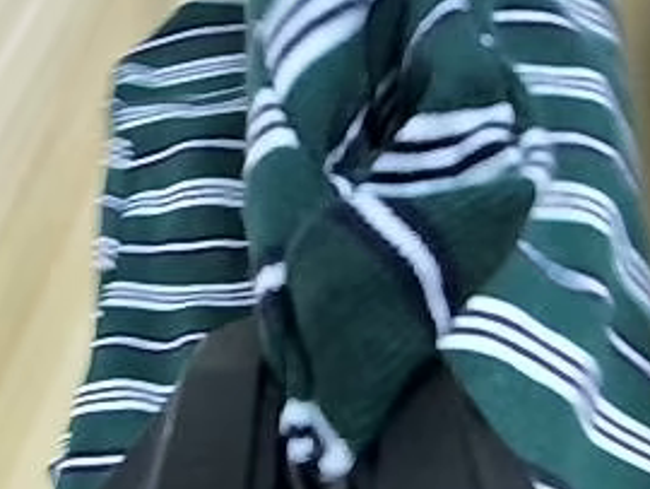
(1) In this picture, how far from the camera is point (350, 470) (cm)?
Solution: 6 cm.
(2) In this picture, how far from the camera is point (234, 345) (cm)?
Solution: 7 cm.
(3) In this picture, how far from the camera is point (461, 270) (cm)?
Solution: 8 cm.
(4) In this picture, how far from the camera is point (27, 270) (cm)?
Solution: 26 cm.
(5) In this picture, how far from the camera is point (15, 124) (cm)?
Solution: 31 cm.
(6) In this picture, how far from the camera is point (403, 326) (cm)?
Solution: 7 cm.
